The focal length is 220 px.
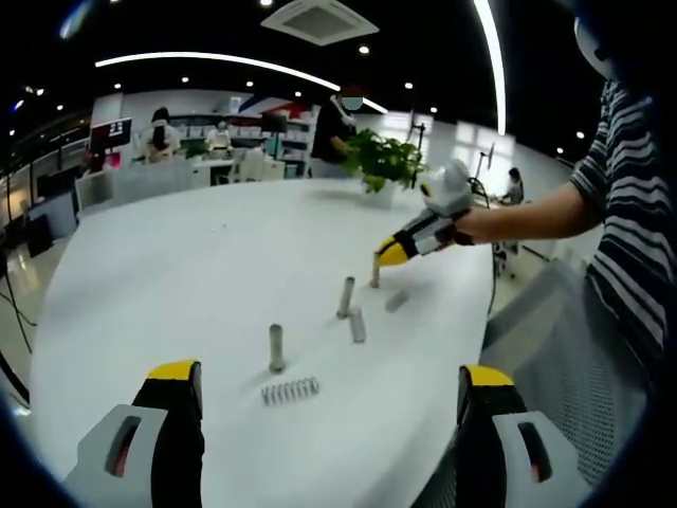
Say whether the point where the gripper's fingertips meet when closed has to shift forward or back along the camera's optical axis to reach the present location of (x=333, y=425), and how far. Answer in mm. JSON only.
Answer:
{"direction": "forward", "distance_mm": 38}

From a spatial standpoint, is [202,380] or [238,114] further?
[238,114]

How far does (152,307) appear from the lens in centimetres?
22.9

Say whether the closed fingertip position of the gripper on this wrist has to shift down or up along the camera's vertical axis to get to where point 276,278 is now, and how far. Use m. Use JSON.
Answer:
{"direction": "up", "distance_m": 0.033}

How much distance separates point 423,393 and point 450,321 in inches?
5.74

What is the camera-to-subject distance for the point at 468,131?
3286mm

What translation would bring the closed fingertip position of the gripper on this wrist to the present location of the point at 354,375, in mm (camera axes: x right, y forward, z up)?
(16, 91, -56)

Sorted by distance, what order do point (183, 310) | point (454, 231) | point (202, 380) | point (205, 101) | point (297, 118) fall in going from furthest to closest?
point (297, 118) → point (205, 101) → point (454, 231) → point (183, 310) → point (202, 380)

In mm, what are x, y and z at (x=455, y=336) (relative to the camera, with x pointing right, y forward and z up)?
(169, 272, -104)

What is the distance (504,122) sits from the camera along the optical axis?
105.68 inches

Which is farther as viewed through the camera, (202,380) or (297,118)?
(297,118)

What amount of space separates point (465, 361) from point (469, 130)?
4.756 metres

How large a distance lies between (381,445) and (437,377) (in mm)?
106

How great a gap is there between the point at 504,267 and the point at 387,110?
13.289ft

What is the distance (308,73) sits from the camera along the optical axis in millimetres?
3410

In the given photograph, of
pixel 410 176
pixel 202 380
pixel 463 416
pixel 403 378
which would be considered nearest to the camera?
pixel 463 416

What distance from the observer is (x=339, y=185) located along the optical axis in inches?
51.58

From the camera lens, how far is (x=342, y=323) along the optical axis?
0.276 m

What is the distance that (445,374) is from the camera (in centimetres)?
21.2

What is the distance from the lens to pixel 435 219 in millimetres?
329

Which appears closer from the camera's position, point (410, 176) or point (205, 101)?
point (410, 176)

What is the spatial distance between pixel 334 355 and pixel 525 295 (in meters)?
0.305

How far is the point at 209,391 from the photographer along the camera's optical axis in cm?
15.9

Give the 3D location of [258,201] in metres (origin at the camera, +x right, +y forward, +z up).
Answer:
(-0.283, 0.770, 0.224)

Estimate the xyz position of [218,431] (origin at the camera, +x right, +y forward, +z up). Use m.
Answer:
(-0.096, 0.126, -0.139)

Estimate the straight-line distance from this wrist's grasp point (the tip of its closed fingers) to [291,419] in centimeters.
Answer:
9.4

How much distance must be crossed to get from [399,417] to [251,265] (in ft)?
1.056
